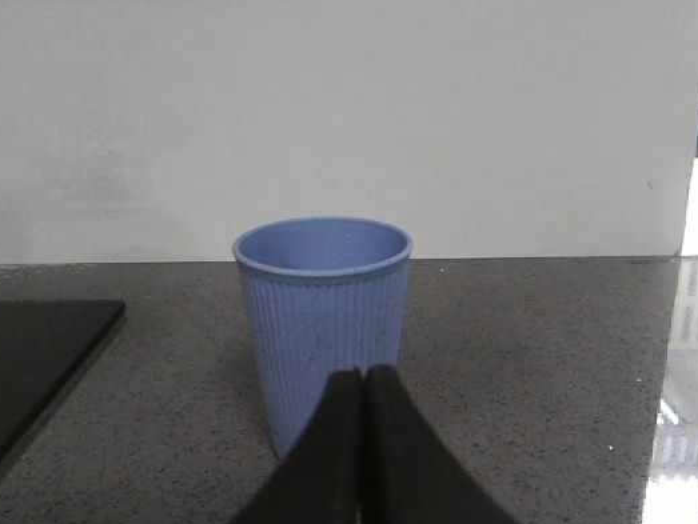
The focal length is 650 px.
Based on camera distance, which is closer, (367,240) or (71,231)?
(367,240)

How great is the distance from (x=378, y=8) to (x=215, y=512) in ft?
1.323

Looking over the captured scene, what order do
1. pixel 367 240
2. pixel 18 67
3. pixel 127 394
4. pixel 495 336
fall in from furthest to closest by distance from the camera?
1. pixel 18 67
2. pixel 495 336
3. pixel 127 394
4. pixel 367 240

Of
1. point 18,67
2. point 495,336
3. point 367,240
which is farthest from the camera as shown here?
point 18,67

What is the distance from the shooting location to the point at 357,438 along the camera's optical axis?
0.287 ft

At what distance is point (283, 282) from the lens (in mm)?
262

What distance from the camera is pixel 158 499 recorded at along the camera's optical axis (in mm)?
299

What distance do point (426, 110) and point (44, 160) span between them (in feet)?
1.066

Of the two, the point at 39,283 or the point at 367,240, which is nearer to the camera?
the point at 367,240

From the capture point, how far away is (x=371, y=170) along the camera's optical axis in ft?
1.864

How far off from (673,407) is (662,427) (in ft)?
0.072

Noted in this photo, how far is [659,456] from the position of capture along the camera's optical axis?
1.048 feet

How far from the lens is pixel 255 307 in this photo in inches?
11.08

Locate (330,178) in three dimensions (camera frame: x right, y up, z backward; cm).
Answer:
(-1.6, 7.4, -57.0)

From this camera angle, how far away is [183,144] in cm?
55.7

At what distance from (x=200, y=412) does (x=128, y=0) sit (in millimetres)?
344

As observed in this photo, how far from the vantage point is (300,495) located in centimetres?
7.0

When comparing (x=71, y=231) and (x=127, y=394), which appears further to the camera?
(x=71, y=231)

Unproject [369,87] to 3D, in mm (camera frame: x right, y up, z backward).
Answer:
(17, 148, -548)

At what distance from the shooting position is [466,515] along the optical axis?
0.066m

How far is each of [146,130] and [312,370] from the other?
35.1 cm

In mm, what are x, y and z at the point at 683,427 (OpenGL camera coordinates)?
(175, -86, -342)

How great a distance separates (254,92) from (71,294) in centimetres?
21.7
